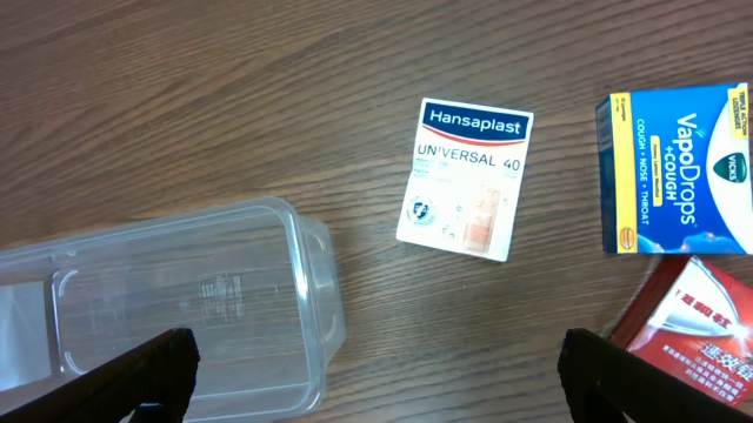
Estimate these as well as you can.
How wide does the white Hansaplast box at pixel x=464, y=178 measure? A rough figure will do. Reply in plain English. About 77 millimetres across.
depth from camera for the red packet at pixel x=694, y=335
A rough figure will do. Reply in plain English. I'd estimate 243 millimetres.
